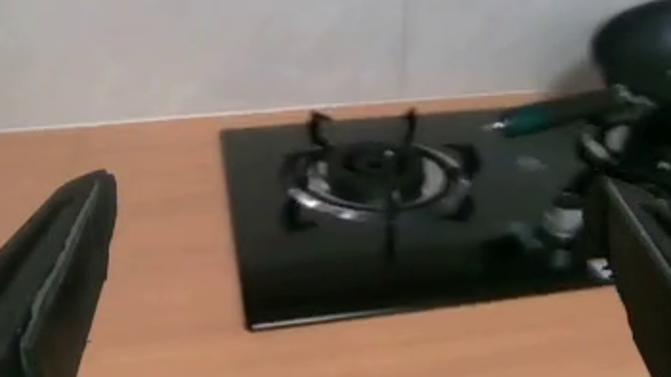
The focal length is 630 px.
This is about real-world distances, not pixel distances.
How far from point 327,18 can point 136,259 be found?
482mm

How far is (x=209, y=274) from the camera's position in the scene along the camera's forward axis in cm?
57.8

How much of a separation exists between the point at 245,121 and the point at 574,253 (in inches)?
19.37

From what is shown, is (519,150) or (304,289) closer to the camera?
(304,289)

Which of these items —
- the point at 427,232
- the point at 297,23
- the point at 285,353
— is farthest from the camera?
the point at 297,23

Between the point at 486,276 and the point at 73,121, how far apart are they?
25.02 inches

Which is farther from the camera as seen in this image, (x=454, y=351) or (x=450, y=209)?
(x=450, y=209)

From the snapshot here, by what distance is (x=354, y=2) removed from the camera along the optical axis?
0.910 metres

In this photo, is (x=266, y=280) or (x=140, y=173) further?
(x=140, y=173)

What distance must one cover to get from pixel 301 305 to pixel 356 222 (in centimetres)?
14.6

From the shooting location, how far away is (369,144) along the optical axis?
30.32 inches

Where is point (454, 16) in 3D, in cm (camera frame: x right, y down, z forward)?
(17.8, -25.8, 95.6)

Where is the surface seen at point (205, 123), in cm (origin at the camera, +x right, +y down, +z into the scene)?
(-18.7, -9.2, 89.5)

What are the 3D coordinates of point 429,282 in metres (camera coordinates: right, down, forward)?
(0.086, 0.087, 0.579)

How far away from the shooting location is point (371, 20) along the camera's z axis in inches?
36.58

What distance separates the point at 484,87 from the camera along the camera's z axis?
3.377ft

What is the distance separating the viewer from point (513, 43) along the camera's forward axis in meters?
1.001

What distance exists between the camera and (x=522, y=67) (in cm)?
102.8

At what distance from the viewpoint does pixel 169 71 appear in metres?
0.899

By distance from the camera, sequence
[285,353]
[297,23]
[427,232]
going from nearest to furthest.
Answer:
[285,353]
[427,232]
[297,23]

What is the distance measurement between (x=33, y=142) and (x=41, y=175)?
102 millimetres

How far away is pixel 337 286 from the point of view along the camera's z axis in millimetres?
568

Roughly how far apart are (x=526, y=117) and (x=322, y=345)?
0.350 m
